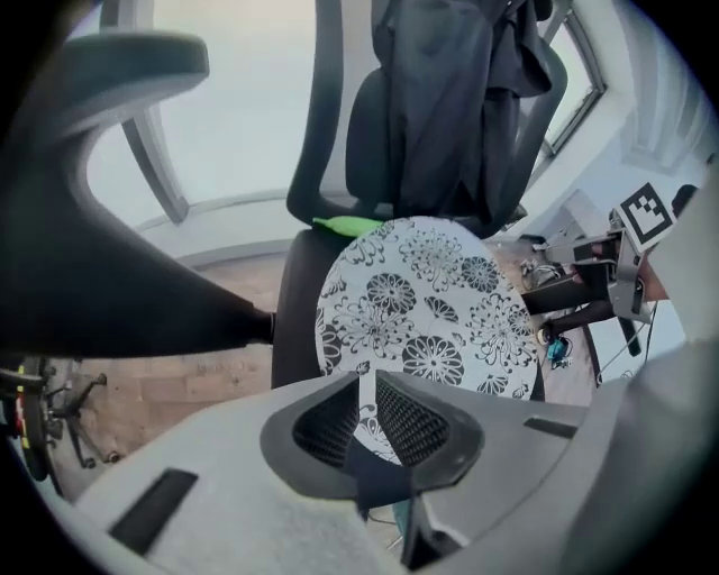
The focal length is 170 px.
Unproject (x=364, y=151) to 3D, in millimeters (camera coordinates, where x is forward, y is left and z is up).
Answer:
(207, -1, 197)

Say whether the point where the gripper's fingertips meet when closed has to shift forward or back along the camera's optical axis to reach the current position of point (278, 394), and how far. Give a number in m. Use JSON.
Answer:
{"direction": "back", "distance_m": 0.036}

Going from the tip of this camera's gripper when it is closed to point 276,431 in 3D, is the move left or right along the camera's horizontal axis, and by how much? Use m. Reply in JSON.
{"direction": "left", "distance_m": 0.040}

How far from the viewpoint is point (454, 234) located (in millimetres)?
303

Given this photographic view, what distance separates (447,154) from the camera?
0.21 m

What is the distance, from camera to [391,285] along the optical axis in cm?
25.9

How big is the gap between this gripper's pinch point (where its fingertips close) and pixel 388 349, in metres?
0.11

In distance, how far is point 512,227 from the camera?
1.23m

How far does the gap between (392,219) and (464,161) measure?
0.539 ft

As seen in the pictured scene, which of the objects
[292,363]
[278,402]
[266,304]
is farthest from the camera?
[266,304]

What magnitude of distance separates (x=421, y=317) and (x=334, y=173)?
0.26m

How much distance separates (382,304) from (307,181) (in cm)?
22.2

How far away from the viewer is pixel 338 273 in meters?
0.23

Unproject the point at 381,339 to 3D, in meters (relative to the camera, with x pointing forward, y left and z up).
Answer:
(0.215, -0.023, -0.068)

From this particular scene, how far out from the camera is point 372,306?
232 mm

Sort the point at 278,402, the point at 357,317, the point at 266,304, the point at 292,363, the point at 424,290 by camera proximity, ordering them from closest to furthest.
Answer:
the point at 278,402
the point at 292,363
the point at 357,317
the point at 424,290
the point at 266,304

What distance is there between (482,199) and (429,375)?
0.32 meters

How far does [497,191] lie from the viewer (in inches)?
9.88

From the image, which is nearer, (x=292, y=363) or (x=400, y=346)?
(x=292, y=363)

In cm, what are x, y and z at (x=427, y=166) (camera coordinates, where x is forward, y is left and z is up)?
(22.7, -10.0, 19.1)

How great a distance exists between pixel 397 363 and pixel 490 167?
358mm

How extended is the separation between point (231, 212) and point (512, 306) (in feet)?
3.75

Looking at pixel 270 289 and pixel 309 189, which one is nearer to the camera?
pixel 309 189

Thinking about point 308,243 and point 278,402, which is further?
point 308,243

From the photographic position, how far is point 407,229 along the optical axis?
28.6 cm

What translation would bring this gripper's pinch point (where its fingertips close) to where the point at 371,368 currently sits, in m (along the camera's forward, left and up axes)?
(0.083, -0.001, -0.045)

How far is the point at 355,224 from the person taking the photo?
30.2cm
